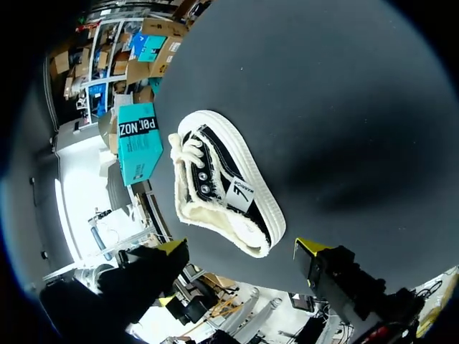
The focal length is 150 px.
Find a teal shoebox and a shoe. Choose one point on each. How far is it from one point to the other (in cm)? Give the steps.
Teal shoebox: pixel (140, 140), depth ~ 40.0 cm
Shoe: pixel (223, 185), depth ~ 18.9 cm
Offset across the image ~ 33.3 cm
Depth offset = 40.0 - 18.9 = 21.1 cm
Total distance = sqrt(offset across the image**2 + depth offset**2) = sqrt(33.3**2 + 21.1**2) = 39.4 cm
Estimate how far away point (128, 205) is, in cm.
233.1
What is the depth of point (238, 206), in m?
0.19
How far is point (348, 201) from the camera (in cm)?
13.9
